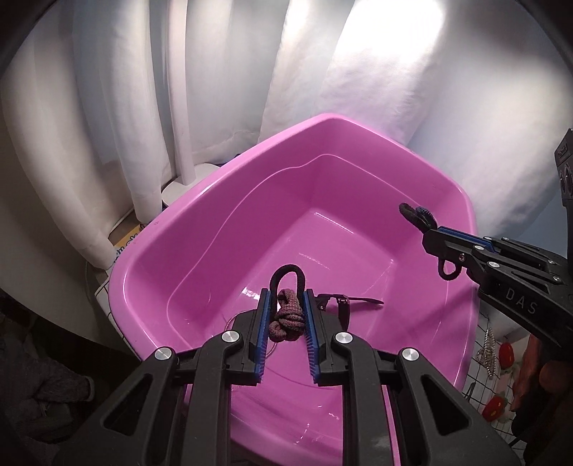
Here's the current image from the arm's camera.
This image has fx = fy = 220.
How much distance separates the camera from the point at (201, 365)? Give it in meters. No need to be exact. 0.06 m.
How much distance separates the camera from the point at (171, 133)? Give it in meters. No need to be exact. 0.30 m.
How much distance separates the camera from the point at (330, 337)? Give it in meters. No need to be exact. 0.08 m.
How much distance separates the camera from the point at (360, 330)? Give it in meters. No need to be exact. 0.29 m.
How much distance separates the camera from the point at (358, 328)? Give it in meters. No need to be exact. 0.30 m.
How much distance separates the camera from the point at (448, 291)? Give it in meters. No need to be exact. 0.18 m.
